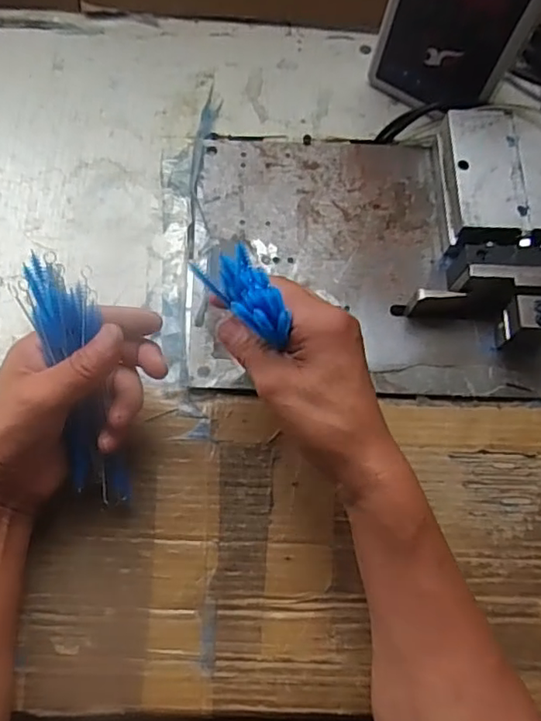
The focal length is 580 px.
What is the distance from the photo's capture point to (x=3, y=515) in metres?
0.34

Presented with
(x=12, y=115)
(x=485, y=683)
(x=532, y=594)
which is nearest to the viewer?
(x=485, y=683)

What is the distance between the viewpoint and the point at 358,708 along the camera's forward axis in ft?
1.20

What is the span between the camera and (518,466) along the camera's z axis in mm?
439

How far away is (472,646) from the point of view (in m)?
0.32

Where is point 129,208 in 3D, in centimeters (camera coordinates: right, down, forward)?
(-12.1, -12.9, 49.6)

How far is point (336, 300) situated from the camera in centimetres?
46.5

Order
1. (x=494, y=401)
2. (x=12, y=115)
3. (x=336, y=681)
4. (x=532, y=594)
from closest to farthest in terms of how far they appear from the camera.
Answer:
(x=336, y=681)
(x=532, y=594)
(x=494, y=401)
(x=12, y=115)

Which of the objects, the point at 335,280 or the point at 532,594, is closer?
the point at 532,594

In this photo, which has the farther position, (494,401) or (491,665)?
(494,401)

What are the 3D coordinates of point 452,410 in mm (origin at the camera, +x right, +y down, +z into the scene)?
(133, 38, 445)

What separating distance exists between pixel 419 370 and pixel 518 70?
0.34 m

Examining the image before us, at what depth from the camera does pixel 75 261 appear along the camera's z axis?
471mm

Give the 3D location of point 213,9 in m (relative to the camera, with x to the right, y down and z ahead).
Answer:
(-0.058, -0.339, 0.583)

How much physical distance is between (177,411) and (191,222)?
162 mm

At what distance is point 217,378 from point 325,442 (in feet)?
0.44

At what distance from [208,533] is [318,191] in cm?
29.4

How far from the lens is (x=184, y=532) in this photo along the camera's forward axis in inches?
15.50

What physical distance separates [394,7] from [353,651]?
489mm

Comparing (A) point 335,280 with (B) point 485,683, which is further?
(A) point 335,280

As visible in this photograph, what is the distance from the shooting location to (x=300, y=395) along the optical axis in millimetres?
326

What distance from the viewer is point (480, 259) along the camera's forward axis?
44.5 centimetres

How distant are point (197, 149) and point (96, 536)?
328 millimetres
